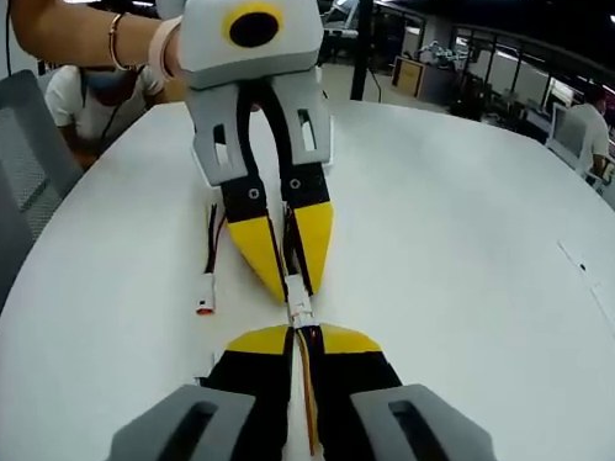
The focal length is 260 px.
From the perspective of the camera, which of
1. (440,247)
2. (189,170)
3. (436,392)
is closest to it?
(436,392)

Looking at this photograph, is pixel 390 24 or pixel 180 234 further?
pixel 390 24

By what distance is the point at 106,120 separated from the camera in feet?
1.657

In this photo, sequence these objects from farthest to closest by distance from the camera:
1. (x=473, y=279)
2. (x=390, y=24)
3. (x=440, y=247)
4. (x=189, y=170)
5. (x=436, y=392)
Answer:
(x=390, y=24) → (x=189, y=170) → (x=440, y=247) → (x=473, y=279) → (x=436, y=392)

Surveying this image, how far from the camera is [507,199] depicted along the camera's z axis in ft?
0.878

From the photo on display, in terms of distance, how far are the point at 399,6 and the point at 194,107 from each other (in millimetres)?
6168

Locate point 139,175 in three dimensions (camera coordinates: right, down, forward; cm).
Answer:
(-18.3, -5.6, 23.4)

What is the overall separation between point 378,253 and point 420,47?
5.798 meters

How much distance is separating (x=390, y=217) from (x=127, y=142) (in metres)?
0.364

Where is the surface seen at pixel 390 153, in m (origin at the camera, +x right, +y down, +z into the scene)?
(0.109, -0.100, 0.317)

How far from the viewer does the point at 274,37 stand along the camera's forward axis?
86 millimetres

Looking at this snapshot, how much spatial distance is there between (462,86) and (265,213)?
513.5 cm

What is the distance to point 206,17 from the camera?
72 mm

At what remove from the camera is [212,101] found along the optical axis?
0.407 feet

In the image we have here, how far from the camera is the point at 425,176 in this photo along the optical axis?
27.9 centimetres

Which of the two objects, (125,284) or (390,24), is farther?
(390,24)

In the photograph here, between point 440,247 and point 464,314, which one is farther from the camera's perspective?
point 440,247

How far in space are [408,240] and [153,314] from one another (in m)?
0.190

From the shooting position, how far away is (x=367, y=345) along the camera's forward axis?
0.293 feet

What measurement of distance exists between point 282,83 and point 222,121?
4.0cm

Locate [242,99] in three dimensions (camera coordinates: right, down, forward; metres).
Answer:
(-0.038, -0.076, 0.133)

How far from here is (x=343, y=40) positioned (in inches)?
16.15

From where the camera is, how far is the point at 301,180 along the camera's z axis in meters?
0.138
